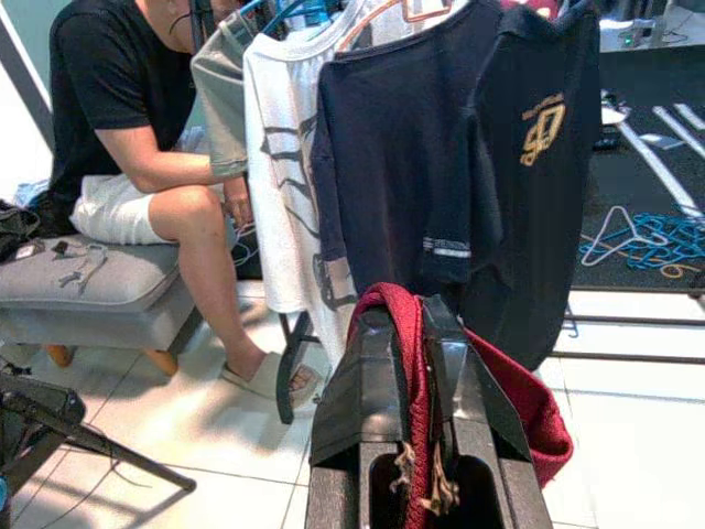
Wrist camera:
Is the separation between pixel 686,216 and the camera under 70 centimeters?
[1] No [2] Yes
[1]

Does pixel 671,227 fall at a range of less than 82 centimeters from the camera?
[1] No [2] Yes
[1]

Please tell me the depth of pixel 230,402 as seen from the camera.
[1] 104 centimeters [2] 218 centimeters
[1]

Which one is deeper in the image, pixel 12,258 or pixel 476,267?
[1] pixel 476,267 [2] pixel 12,258
[2]

Report the depth value at pixel 107,377.
[1] 113 centimeters [2] 206 centimeters [3] 374 centimeters [4] 62 centimeters
[1]

What's the camera depth reading for pixel 668,172?
[1] 164 centimeters [2] 81 centimeters
[1]

